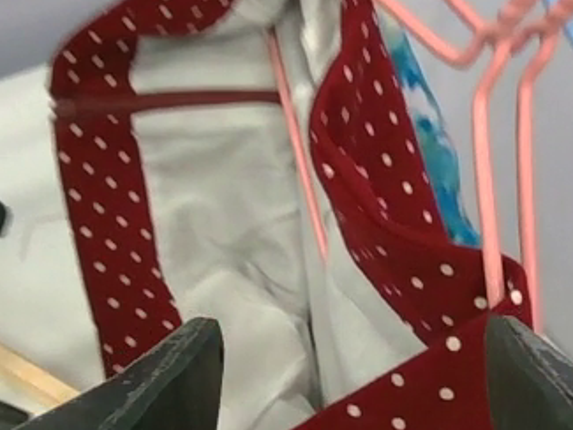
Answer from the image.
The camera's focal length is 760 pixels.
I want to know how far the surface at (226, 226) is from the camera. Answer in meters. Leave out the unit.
0.335
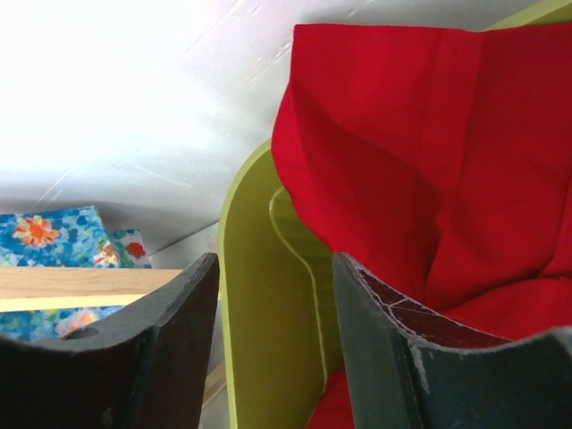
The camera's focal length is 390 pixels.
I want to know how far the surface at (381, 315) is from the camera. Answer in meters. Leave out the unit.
0.085
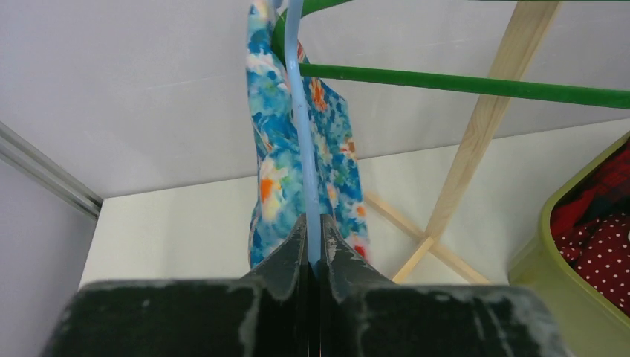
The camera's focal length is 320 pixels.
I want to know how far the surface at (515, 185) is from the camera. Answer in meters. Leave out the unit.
0.573
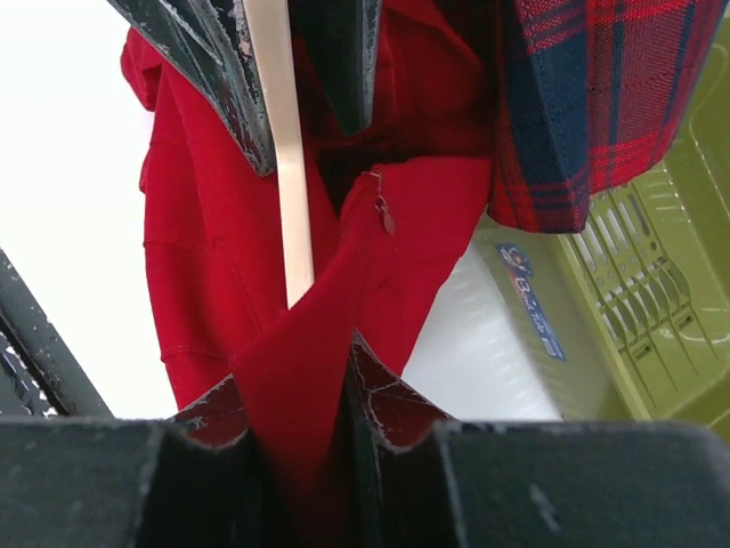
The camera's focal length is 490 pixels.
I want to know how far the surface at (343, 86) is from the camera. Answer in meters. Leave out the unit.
0.149
